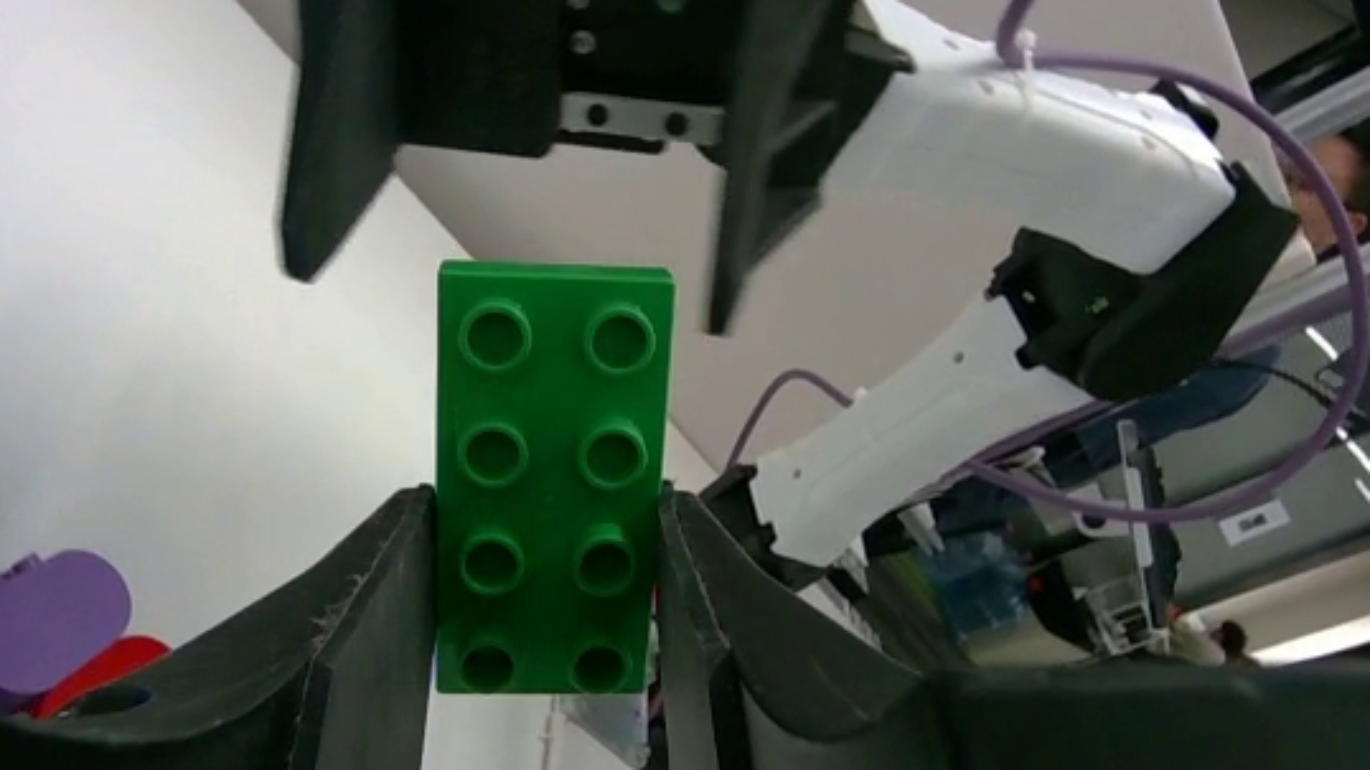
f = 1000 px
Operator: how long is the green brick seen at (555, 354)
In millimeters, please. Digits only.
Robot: 60
